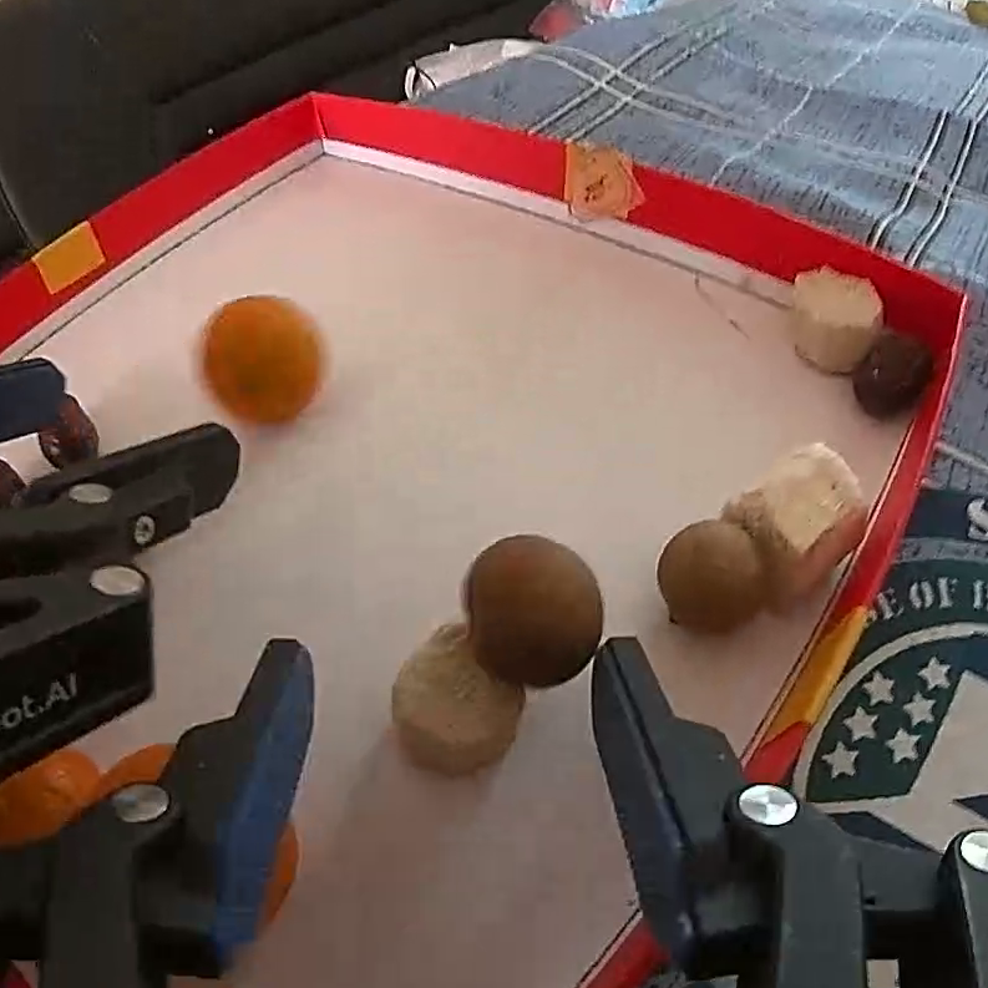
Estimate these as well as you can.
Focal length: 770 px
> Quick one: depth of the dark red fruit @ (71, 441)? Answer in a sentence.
Measured from the camera, the dark red fruit @ (71, 441) is 18.6 centimeters away.
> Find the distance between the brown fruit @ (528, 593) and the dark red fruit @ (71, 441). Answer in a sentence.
Taking depth into account, the brown fruit @ (528, 593) and the dark red fruit @ (71, 441) are 13.3 centimeters apart.
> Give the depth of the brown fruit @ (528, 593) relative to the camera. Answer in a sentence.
In this image, the depth of the brown fruit @ (528, 593) is roughly 11.9 centimeters.
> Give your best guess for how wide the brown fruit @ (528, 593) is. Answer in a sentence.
The real width of the brown fruit @ (528, 593) is roughly 2.1 centimeters.
